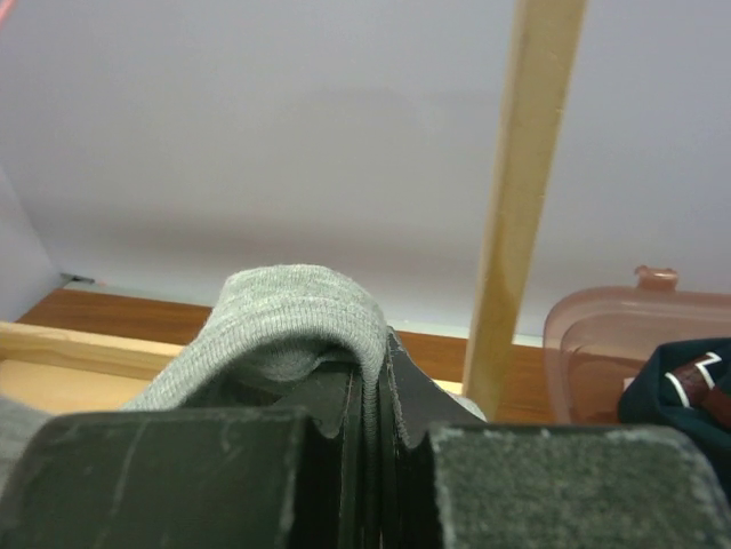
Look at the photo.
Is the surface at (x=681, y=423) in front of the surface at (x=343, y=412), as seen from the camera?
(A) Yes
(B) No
B
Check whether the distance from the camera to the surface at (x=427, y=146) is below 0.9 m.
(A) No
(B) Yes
B
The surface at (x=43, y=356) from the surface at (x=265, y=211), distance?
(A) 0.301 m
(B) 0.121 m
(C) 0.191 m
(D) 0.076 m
A
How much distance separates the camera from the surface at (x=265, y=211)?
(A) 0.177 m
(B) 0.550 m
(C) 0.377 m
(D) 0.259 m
B
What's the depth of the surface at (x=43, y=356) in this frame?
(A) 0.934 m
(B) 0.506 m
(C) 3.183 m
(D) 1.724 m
B
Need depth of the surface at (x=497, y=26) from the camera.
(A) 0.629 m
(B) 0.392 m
B
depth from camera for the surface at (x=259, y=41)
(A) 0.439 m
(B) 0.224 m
A
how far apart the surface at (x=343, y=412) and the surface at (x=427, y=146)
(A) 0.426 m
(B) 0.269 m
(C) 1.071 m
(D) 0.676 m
A
